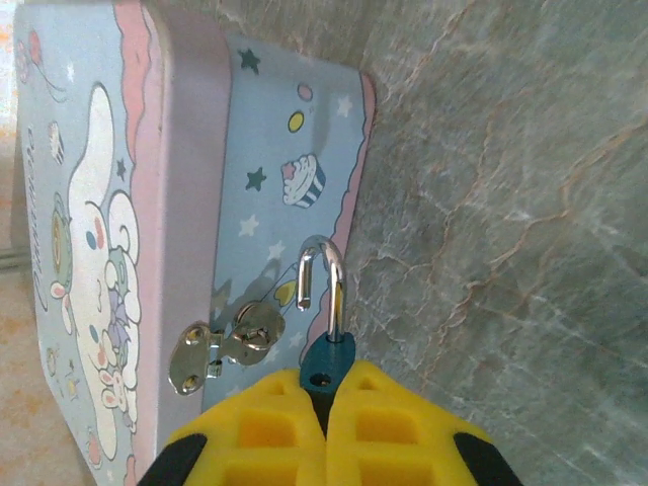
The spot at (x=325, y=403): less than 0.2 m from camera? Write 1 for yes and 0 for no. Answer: 1
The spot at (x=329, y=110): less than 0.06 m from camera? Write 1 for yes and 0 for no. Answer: 0
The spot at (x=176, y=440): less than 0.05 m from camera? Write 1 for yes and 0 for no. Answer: 0
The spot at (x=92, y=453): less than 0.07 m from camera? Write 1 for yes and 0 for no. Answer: 0
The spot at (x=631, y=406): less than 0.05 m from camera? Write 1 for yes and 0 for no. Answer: 0
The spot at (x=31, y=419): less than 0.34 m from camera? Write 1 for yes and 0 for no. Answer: 0
